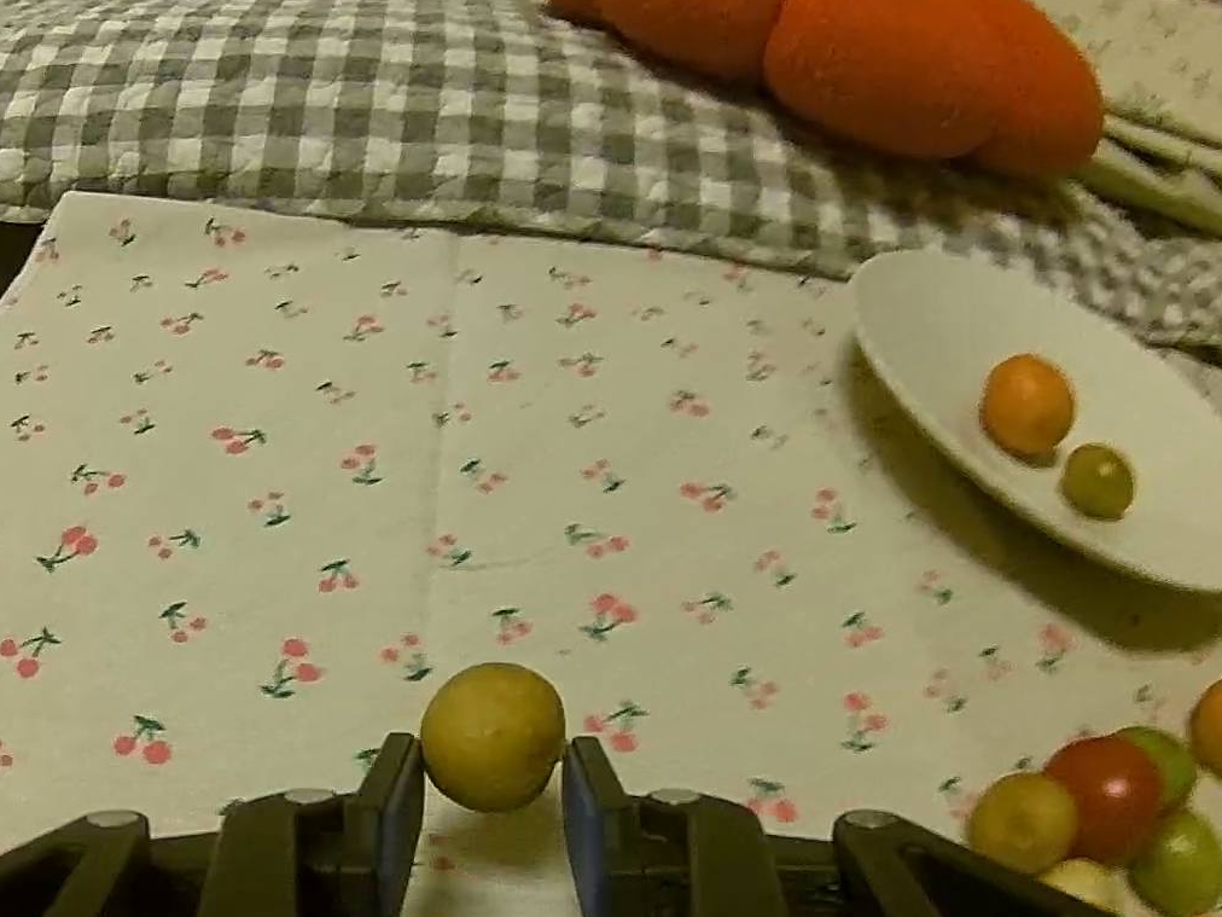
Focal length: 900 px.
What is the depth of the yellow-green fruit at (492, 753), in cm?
15.8
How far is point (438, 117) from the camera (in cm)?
38.0
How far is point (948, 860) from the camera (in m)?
0.082
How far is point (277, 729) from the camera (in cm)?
20.9
